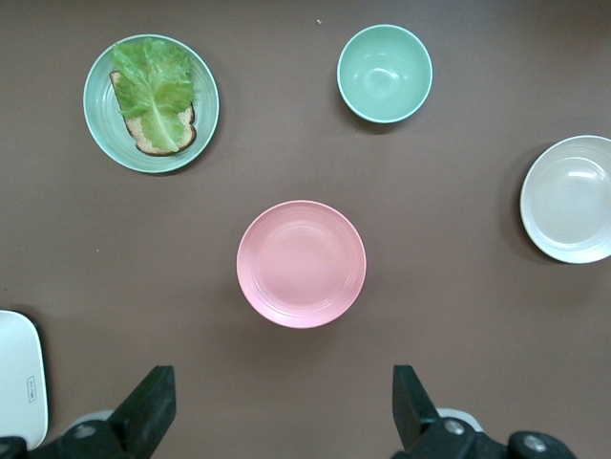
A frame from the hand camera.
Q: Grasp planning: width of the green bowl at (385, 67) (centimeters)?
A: Approx. 13.6 centimetres
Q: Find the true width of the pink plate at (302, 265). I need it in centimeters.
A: Approx. 19.6 centimetres
